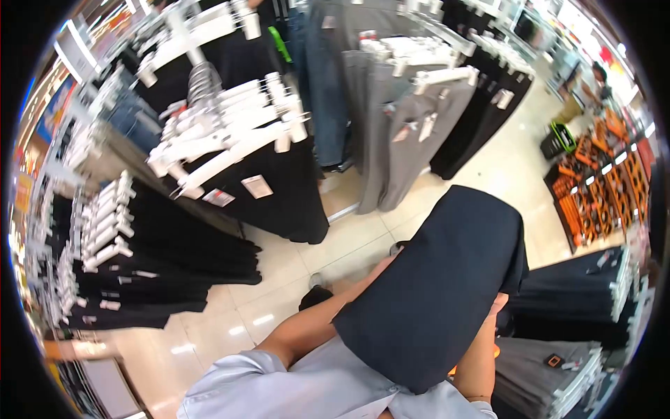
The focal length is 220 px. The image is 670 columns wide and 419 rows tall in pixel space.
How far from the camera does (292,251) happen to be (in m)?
1.398

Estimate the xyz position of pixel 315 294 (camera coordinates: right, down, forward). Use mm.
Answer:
(-81, 324, 778)

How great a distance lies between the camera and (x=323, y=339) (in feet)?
1.168

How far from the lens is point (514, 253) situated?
191mm

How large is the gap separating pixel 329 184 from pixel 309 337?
1214 mm

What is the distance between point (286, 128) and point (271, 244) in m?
1.175

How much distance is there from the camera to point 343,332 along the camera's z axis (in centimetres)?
22.9

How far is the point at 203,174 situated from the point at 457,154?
4.511 feet

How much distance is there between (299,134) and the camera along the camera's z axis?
376 mm

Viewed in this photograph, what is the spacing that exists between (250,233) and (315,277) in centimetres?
57.3

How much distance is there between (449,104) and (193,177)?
2.248 feet

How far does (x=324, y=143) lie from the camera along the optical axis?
3.753 ft

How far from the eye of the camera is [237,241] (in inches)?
51.24

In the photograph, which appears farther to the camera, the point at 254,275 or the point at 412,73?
the point at 254,275

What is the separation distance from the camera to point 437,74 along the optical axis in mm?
389

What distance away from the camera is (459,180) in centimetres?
153.9

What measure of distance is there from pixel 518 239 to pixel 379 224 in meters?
1.280

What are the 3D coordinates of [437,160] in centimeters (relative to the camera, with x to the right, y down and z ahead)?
(69.6, -34.1, 133.2)

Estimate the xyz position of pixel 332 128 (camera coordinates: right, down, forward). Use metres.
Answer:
(-0.018, -0.424, 1.054)
